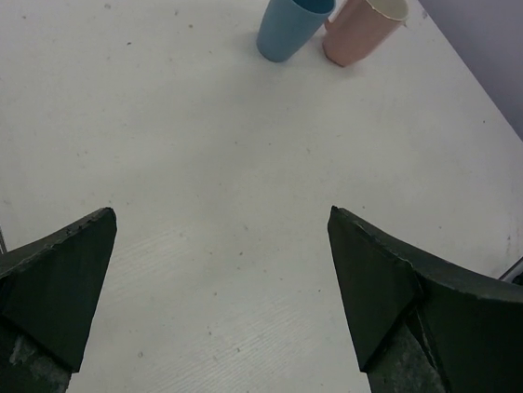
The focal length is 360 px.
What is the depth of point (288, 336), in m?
0.366
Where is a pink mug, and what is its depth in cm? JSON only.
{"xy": [374, 10], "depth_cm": 47.2}
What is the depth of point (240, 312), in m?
0.359
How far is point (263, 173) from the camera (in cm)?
43.5
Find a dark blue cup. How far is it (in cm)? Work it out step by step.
Location: (281, 24)
Edges: (268, 5), (317, 30)
Apparent span = sqrt((317 - 268)^2 + (30 - 5)^2) = 55 px
True span ≈ 6.8 cm
Depth = focal length * true span / apparent span = 360 * 6.8 / 55 = 44.5 cm
